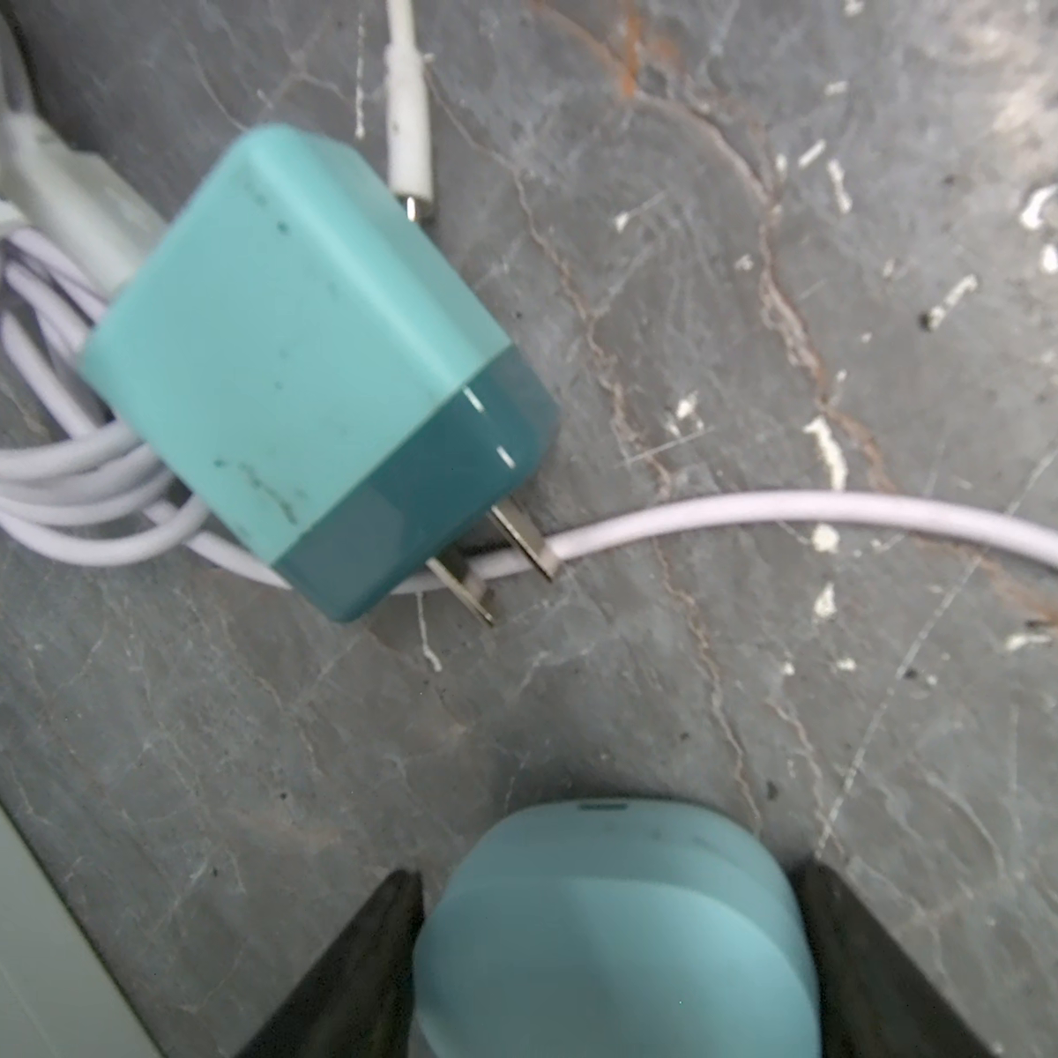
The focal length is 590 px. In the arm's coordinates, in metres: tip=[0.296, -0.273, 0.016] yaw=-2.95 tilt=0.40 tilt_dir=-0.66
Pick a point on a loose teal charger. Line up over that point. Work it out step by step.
Loose teal charger: pixel (309, 375)
Spot straight below the gripper: (610, 871)
Offset right in the image: about -0.030 m
Offset up in the image: about 0.072 m
Image right, in the arm's axes = (cos(yaw), sin(yaw)) = (cos(-2.95), sin(-2.95)) = (-0.982, -0.190)
Image up, in the arm's axes = (-sin(yaw), cos(yaw)) = (0.190, -0.982)
Move = offset right * image right + offset up * image up = -0.030 * (-0.982, -0.190) + 0.072 * (0.190, -0.982) = (0.043, -0.065) m
New position = tip + move = (0.296, -0.273) + (0.043, -0.065) = (0.339, -0.338) m
Distance to move = sqrt(0.043^2 + (-0.065)^2) = 0.078 m
Lined up to begin with (within 0.02 m)? 0.078 >= 0.02, so no
